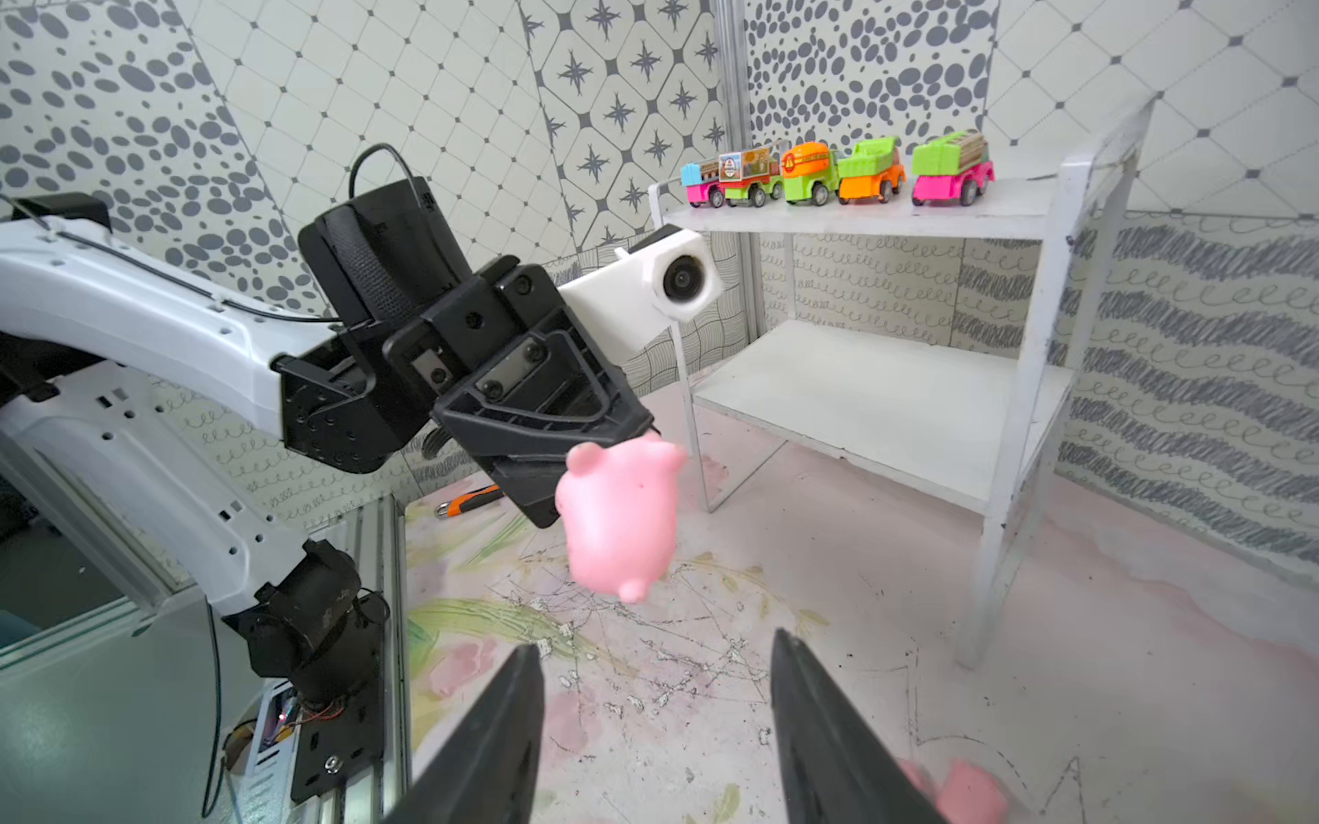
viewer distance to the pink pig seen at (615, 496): 0.12 m
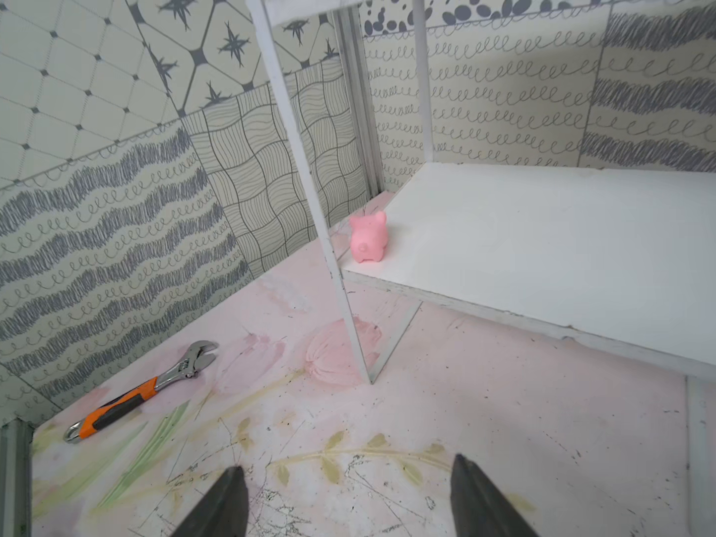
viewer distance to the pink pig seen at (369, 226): 0.27 m
